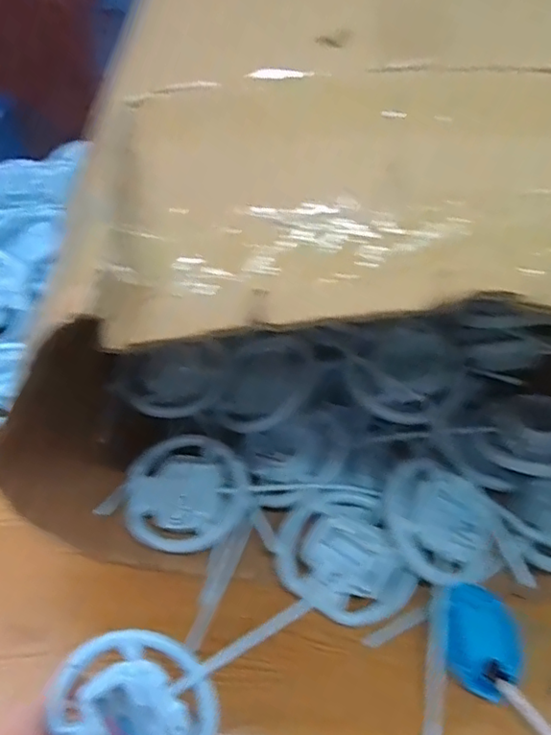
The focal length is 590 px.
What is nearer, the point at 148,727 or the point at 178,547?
the point at 148,727

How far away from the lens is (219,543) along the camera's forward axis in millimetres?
454

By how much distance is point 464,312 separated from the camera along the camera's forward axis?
0.542 m

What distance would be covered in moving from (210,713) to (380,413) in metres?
0.280

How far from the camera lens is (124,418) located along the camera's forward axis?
1.745 feet

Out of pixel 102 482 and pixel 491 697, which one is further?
pixel 102 482

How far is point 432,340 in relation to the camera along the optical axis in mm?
534

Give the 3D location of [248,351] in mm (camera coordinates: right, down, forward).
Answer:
(-26, -12, 548)

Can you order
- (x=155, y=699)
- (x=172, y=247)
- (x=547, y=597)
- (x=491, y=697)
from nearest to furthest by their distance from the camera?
(x=172, y=247) → (x=155, y=699) → (x=491, y=697) → (x=547, y=597)

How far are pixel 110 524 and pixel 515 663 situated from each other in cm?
31.9

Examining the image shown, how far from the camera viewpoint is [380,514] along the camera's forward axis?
0.465 m

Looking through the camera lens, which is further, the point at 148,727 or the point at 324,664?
the point at 324,664

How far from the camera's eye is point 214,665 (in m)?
0.343

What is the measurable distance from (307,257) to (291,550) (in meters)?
0.252

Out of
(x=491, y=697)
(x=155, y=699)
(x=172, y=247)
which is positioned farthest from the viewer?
(x=491, y=697)

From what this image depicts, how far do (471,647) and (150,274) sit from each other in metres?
0.344

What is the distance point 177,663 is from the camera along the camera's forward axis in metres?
0.341

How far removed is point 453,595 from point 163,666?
0.742ft

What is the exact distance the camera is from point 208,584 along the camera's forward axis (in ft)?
1.454

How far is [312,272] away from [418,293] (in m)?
0.048

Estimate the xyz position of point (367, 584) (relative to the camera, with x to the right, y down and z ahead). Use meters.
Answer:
(0.070, 0.168, 0.443)

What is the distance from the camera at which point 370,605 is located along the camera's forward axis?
0.442 metres

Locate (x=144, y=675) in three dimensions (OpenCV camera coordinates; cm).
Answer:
(-7.9, 18.7, 32.9)
